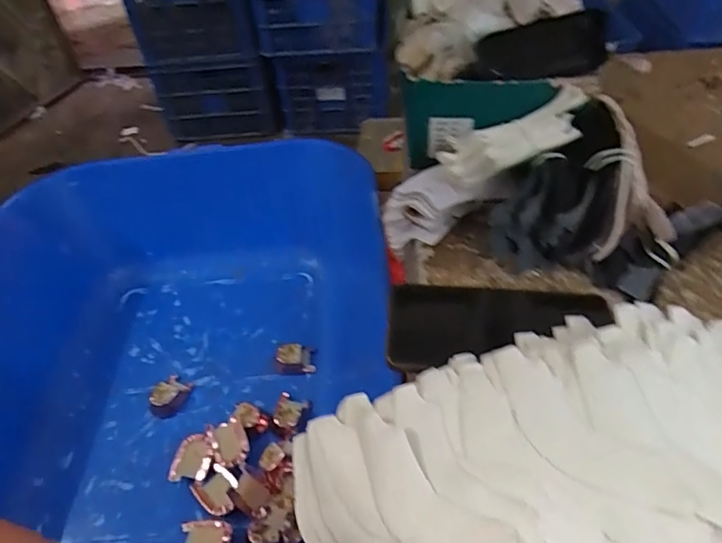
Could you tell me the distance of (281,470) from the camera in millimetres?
539

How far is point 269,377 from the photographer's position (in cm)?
65.1

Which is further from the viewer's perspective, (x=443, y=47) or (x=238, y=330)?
(x=238, y=330)

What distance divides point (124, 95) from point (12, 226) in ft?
5.18

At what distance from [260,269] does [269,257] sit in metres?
0.03

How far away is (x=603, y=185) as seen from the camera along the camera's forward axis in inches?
15.61

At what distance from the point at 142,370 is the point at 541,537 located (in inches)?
22.98

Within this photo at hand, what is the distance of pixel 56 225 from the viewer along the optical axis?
2.315ft

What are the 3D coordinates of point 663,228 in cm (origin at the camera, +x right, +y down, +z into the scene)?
(24.6, -3.5, 41.1)

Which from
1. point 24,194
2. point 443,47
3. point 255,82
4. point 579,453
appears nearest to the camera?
point 579,453

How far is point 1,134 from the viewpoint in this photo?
1.77 m

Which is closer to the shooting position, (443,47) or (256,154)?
(443,47)

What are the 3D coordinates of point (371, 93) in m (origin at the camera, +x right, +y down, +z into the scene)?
(0.038, -0.679, 1.939)

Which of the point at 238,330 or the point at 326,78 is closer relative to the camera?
the point at 238,330

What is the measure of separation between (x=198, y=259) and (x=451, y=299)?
519 millimetres

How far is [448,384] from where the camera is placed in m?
0.31

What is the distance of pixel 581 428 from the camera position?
0.28m

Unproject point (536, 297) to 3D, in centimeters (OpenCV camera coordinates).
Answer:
(13.5, 2.0, 39.0)

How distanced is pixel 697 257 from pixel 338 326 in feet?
1.60

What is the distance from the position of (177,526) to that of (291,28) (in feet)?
5.05

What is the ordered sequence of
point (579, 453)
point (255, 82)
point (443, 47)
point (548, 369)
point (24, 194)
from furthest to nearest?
point (255, 82) > point (24, 194) > point (443, 47) > point (548, 369) > point (579, 453)

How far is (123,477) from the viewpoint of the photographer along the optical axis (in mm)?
580

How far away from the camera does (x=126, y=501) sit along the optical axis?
0.56m
